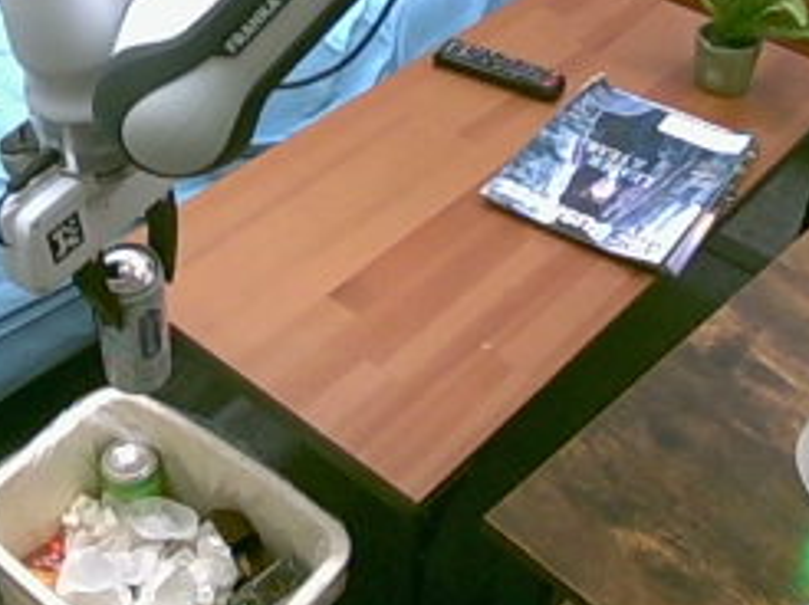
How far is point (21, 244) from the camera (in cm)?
90.6
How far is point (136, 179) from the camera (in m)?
0.978
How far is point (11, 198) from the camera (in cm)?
89.4
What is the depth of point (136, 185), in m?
0.980
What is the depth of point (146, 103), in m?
0.780
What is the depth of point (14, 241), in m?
0.909
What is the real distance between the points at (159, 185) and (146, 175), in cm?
2.0
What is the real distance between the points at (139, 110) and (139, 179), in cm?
20.8
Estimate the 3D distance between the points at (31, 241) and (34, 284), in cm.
3.7
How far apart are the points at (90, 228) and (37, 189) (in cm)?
5.8
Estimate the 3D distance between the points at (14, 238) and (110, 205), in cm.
8.1
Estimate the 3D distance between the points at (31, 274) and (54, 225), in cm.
3.8
